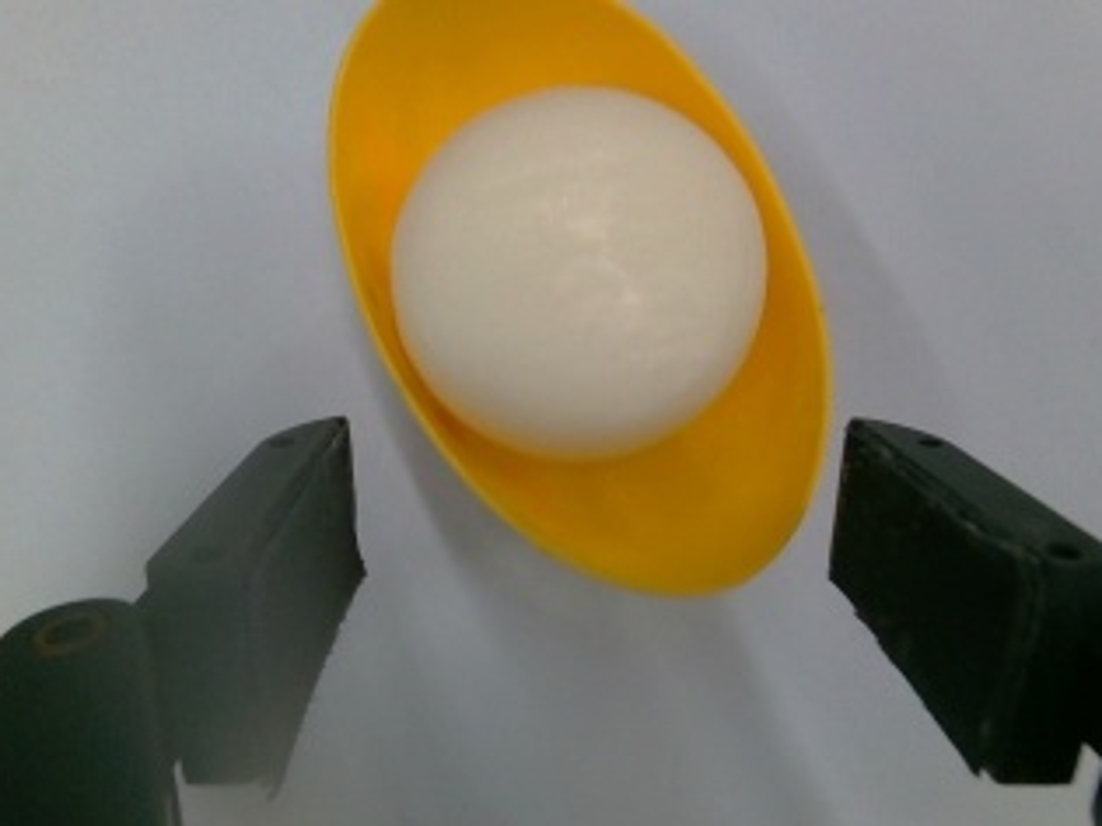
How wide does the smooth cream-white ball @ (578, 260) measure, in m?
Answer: 0.062 m
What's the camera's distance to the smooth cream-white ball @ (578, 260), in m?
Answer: 0.121 m
